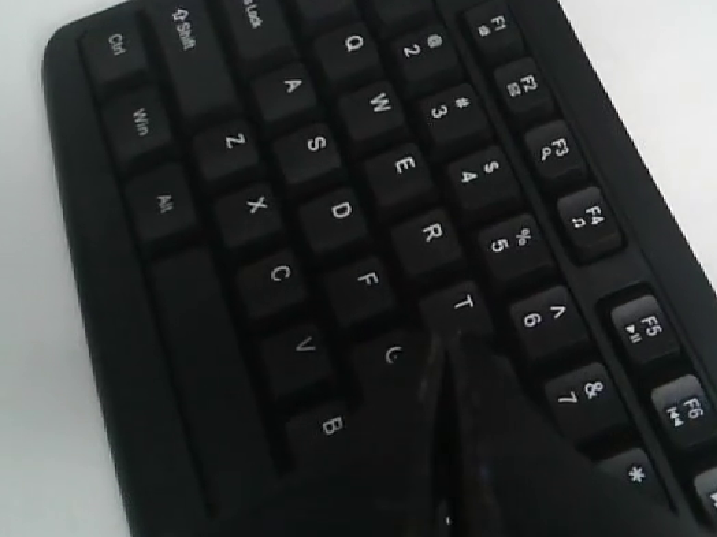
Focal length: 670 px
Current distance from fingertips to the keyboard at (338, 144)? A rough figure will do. ~8cm
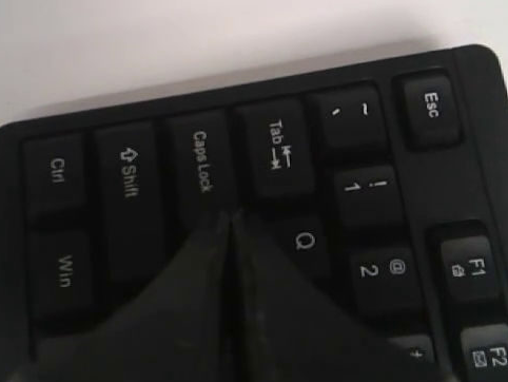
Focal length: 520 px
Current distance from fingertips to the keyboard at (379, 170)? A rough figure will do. ~4cm
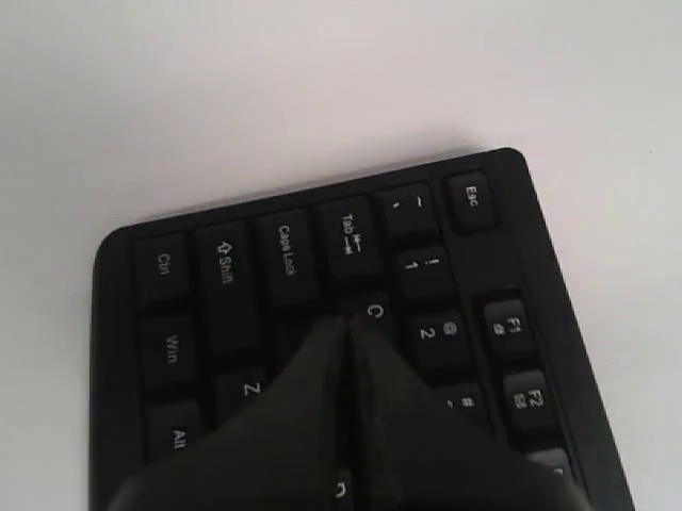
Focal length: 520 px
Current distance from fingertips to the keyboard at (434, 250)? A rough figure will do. ~5cm
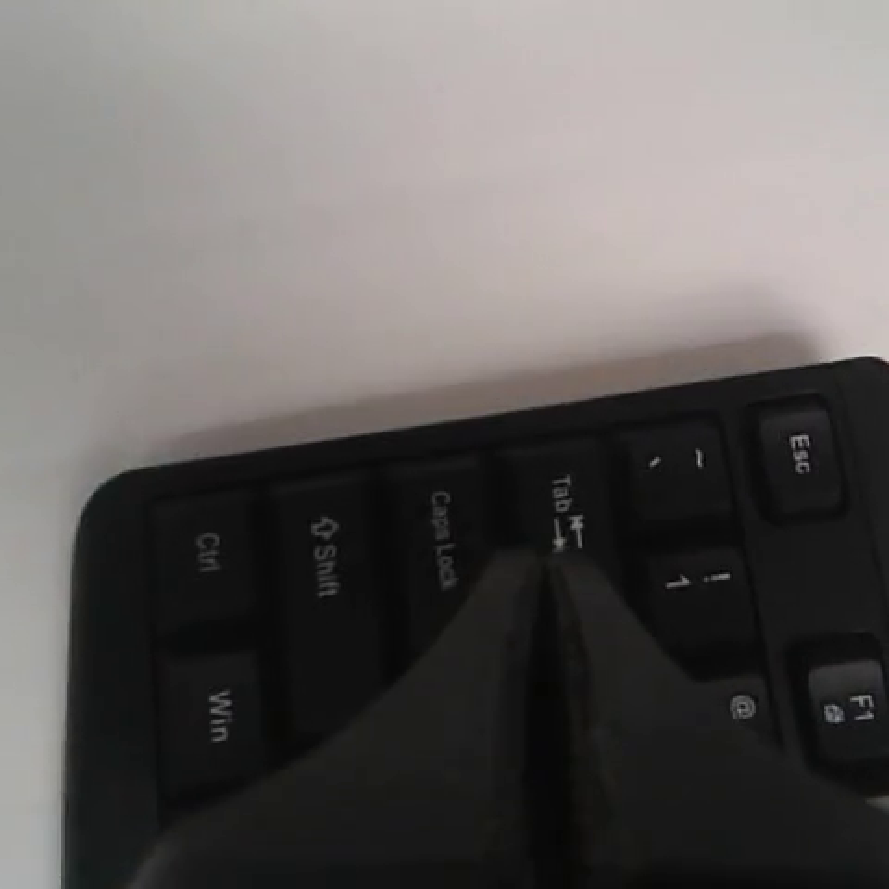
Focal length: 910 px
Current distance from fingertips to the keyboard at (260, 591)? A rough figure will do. ~5cm
